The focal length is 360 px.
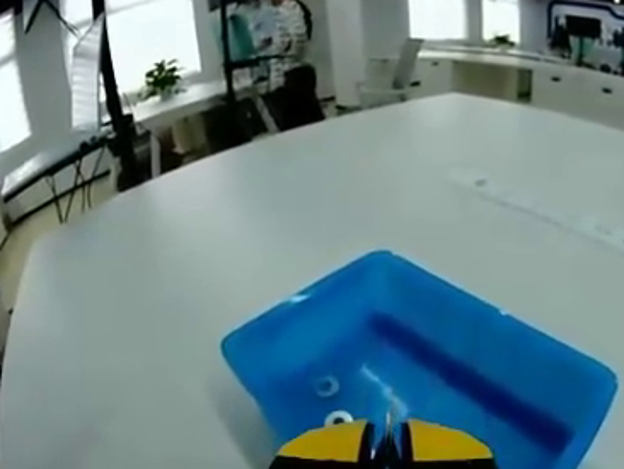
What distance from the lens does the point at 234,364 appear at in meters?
0.175

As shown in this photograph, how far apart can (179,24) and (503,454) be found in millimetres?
4703

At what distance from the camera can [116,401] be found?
21.8cm

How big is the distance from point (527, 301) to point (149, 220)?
1.560ft

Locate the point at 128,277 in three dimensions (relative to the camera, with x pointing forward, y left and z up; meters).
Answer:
(0.363, 0.206, -0.044)

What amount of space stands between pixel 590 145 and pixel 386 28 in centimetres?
385.8

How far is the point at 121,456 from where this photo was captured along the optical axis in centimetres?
17.8

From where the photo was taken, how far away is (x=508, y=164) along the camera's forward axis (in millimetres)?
467

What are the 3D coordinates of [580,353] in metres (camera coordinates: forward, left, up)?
(0.128, -0.123, -0.057)

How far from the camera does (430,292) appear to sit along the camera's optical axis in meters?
0.200

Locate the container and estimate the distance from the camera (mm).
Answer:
(515, 399), 162 mm

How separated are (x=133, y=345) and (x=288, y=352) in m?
0.151

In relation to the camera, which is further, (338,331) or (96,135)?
(96,135)

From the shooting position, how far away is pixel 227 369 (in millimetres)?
235

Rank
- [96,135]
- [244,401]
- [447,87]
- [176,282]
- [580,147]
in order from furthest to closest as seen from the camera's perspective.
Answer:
[447,87] → [96,135] → [580,147] → [176,282] → [244,401]

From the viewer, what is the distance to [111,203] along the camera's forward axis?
58.9cm

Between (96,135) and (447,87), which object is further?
(447,87)

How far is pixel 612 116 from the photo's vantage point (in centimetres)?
161.9
